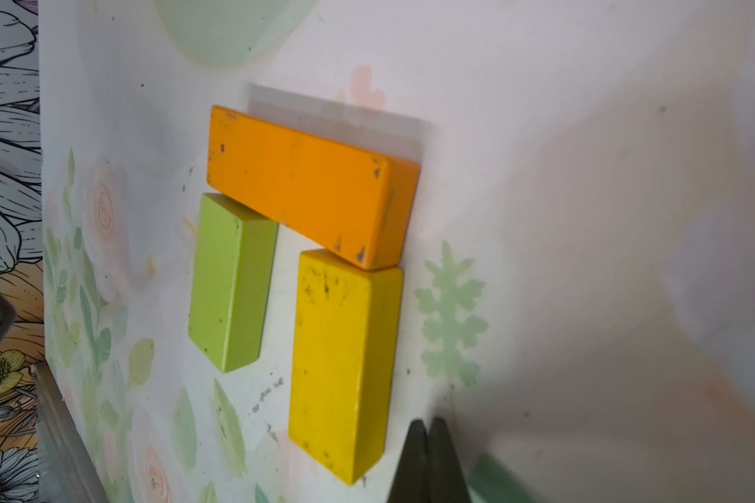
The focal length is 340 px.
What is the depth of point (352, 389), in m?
0.095
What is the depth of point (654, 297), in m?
0.067
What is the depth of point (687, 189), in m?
0.063
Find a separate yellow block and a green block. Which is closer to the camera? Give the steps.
Separate yellow block: at (349, 301), depth ≈ 9.3 cm
Green block: at (237, 233), depth ≈ 12.0 cm
Depths: 9.3 < 12.0
Closer: separate yellow block
